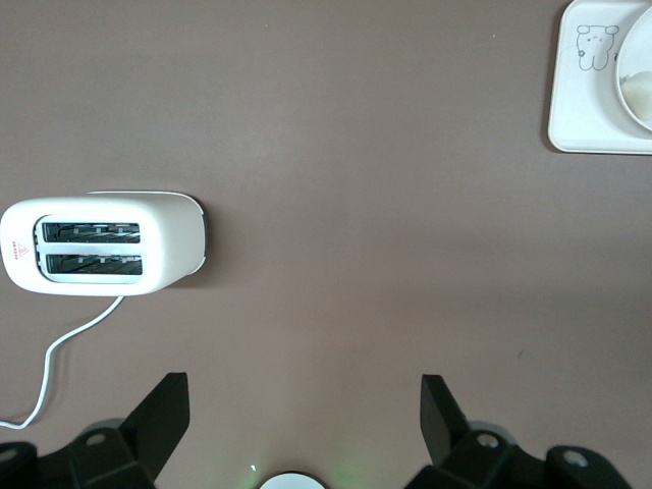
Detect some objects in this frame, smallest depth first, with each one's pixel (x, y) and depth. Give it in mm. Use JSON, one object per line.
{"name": "white toaster", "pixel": [115, 242], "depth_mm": 523}
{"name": "white tray", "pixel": [588, 114], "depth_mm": 600}

